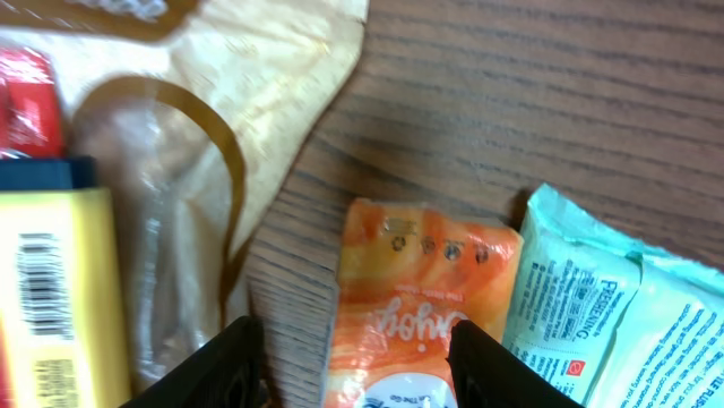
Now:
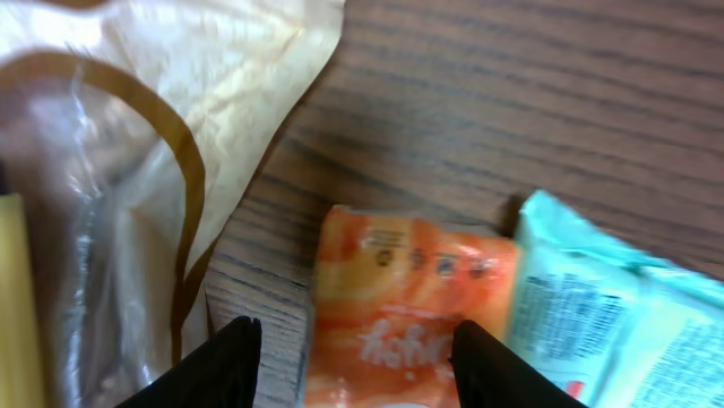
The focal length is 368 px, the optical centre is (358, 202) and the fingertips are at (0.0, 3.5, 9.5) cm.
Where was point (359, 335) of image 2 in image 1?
[376, 310]
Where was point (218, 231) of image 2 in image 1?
[258, 220]
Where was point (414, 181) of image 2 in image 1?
[430, 177]
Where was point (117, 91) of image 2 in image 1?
[178, 105]
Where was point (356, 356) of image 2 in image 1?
[374, 329]
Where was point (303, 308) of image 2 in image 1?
[330, 289]
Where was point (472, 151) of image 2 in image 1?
[483, 149]
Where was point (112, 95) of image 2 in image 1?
[175, 109]
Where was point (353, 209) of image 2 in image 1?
[372, 201]
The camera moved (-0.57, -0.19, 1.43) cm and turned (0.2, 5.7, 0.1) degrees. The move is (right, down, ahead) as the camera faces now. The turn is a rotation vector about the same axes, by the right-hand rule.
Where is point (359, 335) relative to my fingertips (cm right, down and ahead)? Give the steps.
Match in image 1: (376, 310)
Lens distortion: small
With the camera's turn undone = (376, 310) rotated by (-0.2, -5.7, -0.1) degrees = (340, 311)
Shift in y = 311 - 335 = -24 px
Pixels from centre = 311 - 202 = 109 px
Depth = (focal length * move down - pixels from centre * move ahead) / shift = (368 * (-0.19) - 109 * 1.43) / (-24) = (-69.92 - 155.87) / (-24) = -225.79 / (-24) = 9.4 cm
Right of the camera = (x - centre x) * depth / focal length = (359 - 358) * 9.4 / 368 = 0.0 cm
Down from the camera = (y - centre y) * depth / focal length = (335 - 202) * 9.4 / 368 = 3.4 cm
Offset = (right, down, depth) - fingertips = (0.0, 3.4, 9.4) - (0.0, 3.5, 9.5) = (0.0, -0.1, -0.1) cm
Would closing now pinch that exact spot? yes
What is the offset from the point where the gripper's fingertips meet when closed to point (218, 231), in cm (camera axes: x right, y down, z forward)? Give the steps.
Match in image 1: (258, 220)
Lens distortion: small
With the camera's turn undone = (258, 220) rotated by (-0.2, -5.7, -0.1) degrees = (217, 222)
Shift in y = 222 - 231 = -9 px, too small to triangulate
Estimated depth ≈ 11.9 cm
Right of the camera = (x - centre x) * depth / focal length = (218 - 358) * 11.9 / 368 = -4.5 cm
Down from the camera = (y - centre y) * depth / focal length = (231 - 202) * 11.9 / 368 = 0.9 cm
Offset = (right, down, depth) - fingertips = (-4.5, 0.9, 11.9) - (0.0, 3.5, 9.5) = (-4.5, -2.6, 2.4) cm
Would closing now pinch that exact spot? no
